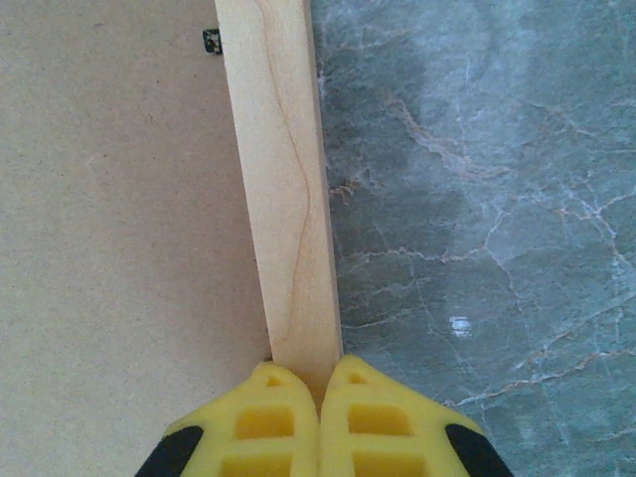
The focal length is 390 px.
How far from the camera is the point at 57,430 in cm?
12.3

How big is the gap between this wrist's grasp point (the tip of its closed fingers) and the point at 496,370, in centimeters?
4.7

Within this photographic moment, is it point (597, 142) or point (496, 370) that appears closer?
point (597, 142)

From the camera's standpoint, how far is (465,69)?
0.079 metres

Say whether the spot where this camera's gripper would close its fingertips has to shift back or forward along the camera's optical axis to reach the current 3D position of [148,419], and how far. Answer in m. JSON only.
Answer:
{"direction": "forward", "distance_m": 0.024}

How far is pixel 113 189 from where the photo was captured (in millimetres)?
95

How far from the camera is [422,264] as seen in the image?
9.4cm

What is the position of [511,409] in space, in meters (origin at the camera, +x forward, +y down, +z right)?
(0.106, 0.048, 0.052)

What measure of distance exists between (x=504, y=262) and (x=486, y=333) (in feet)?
0.065

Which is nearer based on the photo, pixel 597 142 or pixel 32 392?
pixel 597 142

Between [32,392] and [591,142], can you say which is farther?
[32,392]

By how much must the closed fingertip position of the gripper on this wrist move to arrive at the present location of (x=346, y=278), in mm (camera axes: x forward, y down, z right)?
(3, -24, 6)

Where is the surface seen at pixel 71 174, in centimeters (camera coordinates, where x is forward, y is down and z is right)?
(9.5, -1.5, -6.2)

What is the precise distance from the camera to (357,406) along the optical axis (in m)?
0.071

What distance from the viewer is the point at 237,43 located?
7.2 cm

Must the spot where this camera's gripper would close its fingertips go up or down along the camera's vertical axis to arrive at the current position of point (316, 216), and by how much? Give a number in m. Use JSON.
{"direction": "up", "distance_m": 0.039}

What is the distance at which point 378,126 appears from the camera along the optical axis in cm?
8.4

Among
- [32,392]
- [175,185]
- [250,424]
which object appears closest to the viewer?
[250,424]

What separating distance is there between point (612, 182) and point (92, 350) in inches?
5.51

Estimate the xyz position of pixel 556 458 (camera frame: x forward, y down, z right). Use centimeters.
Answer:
(11.0, 6.4, 6.7)

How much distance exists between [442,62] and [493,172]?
26mm

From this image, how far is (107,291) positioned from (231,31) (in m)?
0.075

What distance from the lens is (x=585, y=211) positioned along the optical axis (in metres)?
0.087

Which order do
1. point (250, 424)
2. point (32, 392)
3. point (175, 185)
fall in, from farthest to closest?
point (32, 392), point (175, 185), point (250, 424)

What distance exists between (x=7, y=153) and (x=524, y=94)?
0.120 m

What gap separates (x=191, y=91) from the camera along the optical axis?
0.283 ft

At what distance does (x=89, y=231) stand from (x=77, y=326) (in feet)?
0.099
